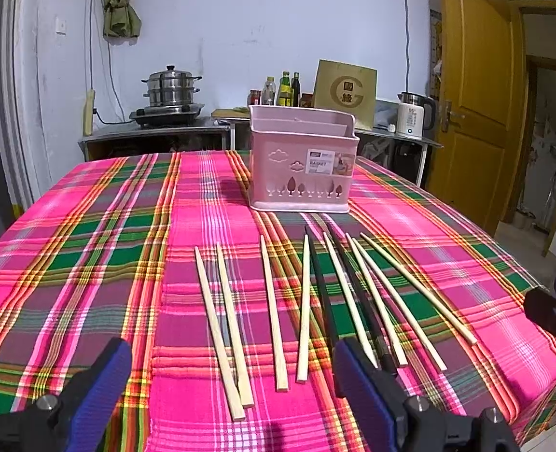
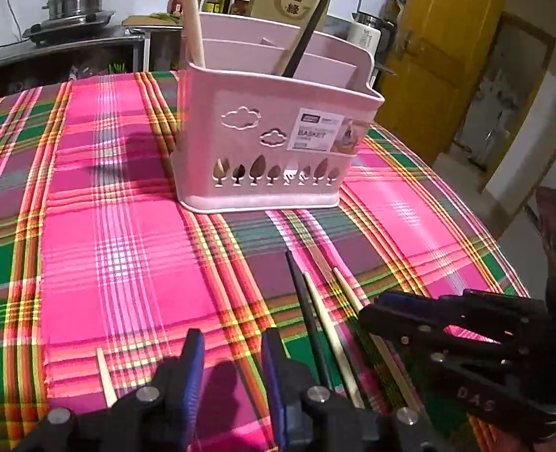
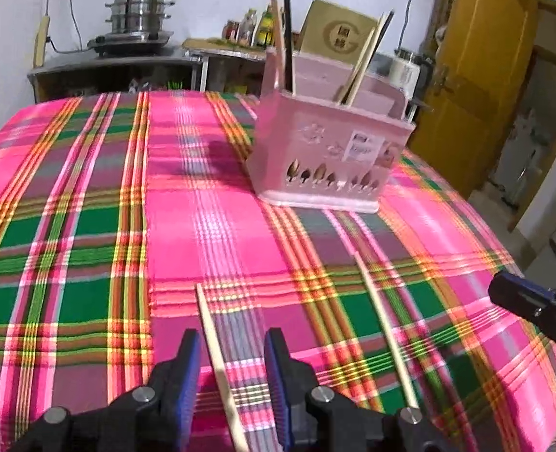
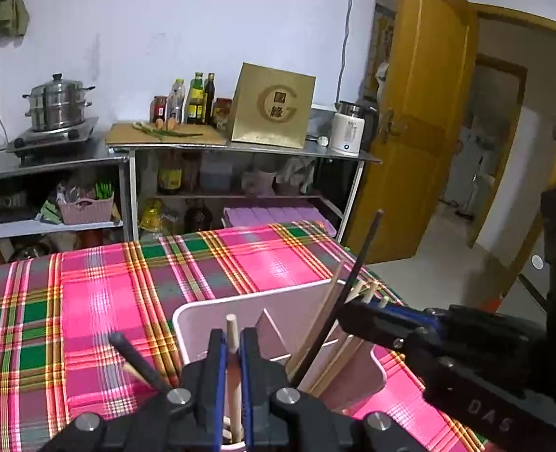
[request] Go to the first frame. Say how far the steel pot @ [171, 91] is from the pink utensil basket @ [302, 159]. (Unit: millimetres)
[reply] 1209 mm
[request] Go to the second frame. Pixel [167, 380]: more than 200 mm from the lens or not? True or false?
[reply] False
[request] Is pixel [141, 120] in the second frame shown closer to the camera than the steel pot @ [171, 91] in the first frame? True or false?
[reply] True
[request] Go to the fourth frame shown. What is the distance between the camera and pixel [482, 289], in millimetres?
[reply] 2001 mm
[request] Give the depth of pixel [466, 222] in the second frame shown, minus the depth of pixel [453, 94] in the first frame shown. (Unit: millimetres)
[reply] -1015 mm
